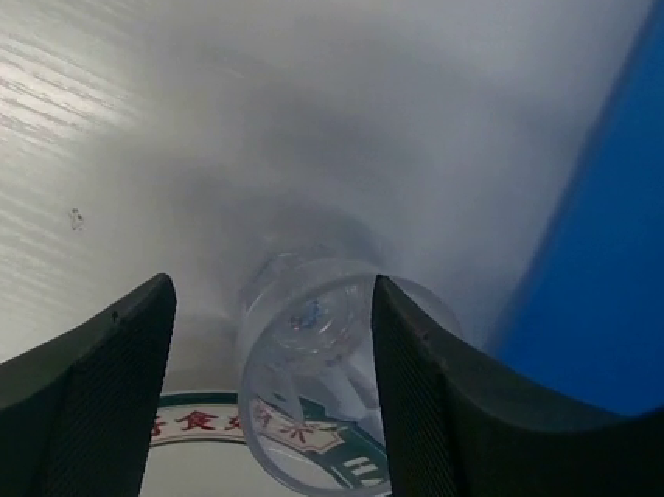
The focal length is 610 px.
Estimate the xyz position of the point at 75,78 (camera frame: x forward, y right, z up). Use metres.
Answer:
(0.184, -0.080, 0.053)

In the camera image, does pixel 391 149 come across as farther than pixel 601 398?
Yes

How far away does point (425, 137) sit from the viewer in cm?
21.9

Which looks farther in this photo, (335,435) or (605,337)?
(335,435)

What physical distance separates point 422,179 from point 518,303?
0.203ft

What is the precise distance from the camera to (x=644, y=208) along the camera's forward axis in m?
0.192

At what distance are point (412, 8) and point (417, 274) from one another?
0.095 metres

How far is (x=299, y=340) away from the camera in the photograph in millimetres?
213

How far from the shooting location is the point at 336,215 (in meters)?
0.216

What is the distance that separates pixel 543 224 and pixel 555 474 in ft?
0.656

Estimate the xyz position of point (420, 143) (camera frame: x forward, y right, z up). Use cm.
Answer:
(21.9, 3.1, 3.8)

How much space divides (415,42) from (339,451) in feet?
0.483

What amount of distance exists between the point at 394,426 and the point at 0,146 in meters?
0.151

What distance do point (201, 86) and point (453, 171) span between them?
9.5 cm

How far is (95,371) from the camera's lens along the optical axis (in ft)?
0.290

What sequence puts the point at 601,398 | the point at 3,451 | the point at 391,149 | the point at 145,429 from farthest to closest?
the point at 391,149 → the point at 601,398 → the point at 145,429 → the point at 3,451

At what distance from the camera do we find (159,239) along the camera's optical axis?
203mm

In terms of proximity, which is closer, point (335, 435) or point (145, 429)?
point (145, 429)

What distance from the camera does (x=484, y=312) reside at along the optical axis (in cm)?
24.1

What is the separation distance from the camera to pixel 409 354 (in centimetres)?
9.7

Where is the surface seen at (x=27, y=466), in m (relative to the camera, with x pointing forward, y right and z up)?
(0.065, -0.033, -0.024)

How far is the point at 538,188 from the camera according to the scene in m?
0.234

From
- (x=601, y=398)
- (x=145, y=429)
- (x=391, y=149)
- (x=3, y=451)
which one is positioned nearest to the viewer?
(x=3, y=451)
